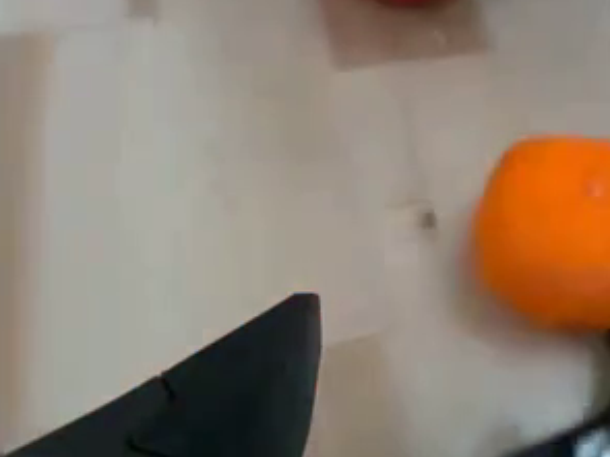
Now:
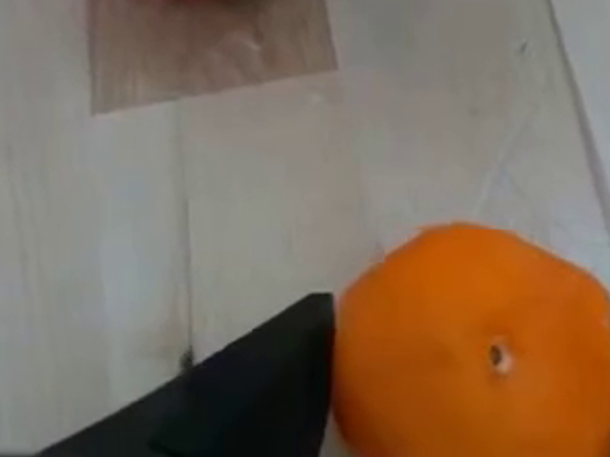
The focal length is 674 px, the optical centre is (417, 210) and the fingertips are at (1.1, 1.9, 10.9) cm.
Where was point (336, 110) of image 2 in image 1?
[498, 74]
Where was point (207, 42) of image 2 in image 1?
[408, 32]
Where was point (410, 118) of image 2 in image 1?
[547, 79]
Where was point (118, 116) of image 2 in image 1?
[355, 73]
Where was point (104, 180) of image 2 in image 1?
[352, 110]
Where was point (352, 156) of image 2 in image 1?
[514, 99]
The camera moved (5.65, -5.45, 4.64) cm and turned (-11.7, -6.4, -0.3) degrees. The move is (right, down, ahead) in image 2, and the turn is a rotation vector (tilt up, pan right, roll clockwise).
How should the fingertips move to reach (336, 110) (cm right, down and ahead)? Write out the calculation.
Match in image 1: (498, 74)
Lens distortion: small
Without the rotation = (498, 74) rotated by (11.7, 6.4, 0.3) degrees = (585, -82)
Disparity in x = 585 - 336 = 249 px
Pixels from centre = 585 - 417 = 168 px
Depth = (focal length · move right - pixels from centre · move ahead) / disparity = (674 · 5.65 - 168 · 4.64) / 249 = (3808.1 - 779.52) / 249 = 3028.58 / 249 = 12.2 cm
Right of the camera = (x - centre x) · depth / focal length = (336 - 417) · 12.2 / 674 = -1.5 cm
Down from the camera = (y - centre y) · depth / focal length = (110 - 210) · 12.2 / 674 = -1.8 cm
Offset = (right, down, depth) - fingertips = (-1.5, -1.8, 12.2) - (1.1, 1.9, 10.9) = (-2.6, -3.7, 1.3) cm
Would the fingertips close on that exact spot? no
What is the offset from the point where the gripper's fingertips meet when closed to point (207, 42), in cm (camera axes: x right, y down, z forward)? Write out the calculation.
Match in image 1: (408, 32)
Lens distortion: small
Without the rotation = (408, 32) rotated by (11.7, 6.4, 0.3) degrees = (487, -127)
Disparity in x = 487 - 207 = 280 px
Pixels from centre = 487 - 417 = 70 px
Depth = (focal length · move right - pixels from centre · move ahead) / disparity = (674 · 5.65 - 70 · 4.64) / 280 = (3808.1 - 324.8) / 280 = 3483.3 / 280 = 12.4 cm
Right of the camera = (x - centre x) · depth / focal length = (207 - 417) · 12.4 / 674 = -3.9 cm
Down from the camera = (y - centre y) · depth / focal length = (42 - 210) · 12.4 / 674 = -3.1 cm
Offset = (right, down, depth) - fingertips = (-3.9, -3.1, 12.4) - (1.1, 1.9, 10.9) = (-5.0, -5.0, 1.5) cm
Would the fingertips close on that exact spot? no
